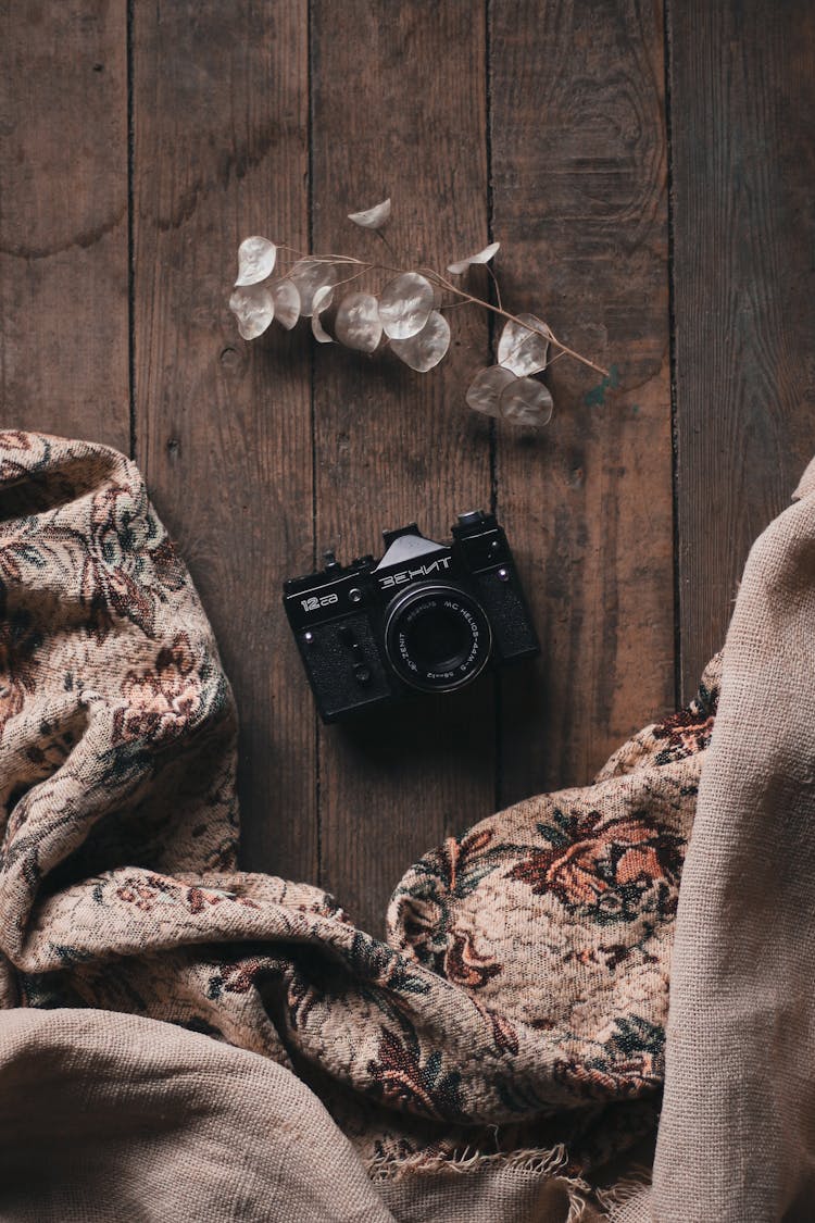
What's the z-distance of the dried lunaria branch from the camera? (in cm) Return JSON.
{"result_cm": 104.5}
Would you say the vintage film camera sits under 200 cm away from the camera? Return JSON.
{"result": true}
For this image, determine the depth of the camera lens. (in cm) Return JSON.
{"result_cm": 101.7}
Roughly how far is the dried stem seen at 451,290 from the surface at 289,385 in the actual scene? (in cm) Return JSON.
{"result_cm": 11.4}
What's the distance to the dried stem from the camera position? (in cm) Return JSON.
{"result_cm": 105.0}
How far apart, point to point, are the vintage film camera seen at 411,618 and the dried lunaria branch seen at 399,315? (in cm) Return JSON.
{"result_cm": 18.9}
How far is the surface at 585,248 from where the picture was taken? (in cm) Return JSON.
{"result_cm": 106.4}
